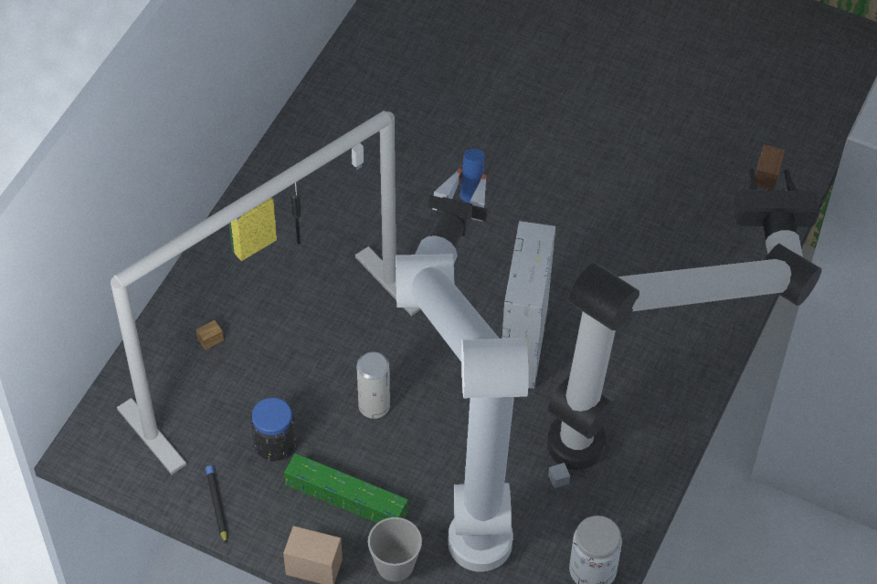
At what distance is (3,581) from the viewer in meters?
4.046

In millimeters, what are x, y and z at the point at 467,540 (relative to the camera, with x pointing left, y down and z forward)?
(-46, 396, 3212)

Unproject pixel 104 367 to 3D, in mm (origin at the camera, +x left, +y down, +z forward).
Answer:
(570, 129, 3448)

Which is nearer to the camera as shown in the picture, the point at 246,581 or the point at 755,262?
the point at 755,262

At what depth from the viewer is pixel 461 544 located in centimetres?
322.6

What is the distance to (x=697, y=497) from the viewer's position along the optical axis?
416.9 centimetres

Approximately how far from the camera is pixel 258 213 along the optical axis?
10.212ft

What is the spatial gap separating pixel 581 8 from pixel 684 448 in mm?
990

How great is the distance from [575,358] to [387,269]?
48.7 cm

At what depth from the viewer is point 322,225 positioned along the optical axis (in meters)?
3.621

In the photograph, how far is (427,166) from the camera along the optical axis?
12.137ft

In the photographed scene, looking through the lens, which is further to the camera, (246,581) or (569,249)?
(246,581)

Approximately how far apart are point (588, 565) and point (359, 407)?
0.498m

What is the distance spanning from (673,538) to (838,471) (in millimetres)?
361

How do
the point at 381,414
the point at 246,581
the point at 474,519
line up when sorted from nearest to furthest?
the point at 474,519
the point at 381,414
the point at 246,581

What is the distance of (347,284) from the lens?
139.78 inches

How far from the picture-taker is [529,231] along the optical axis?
3314 millimetres
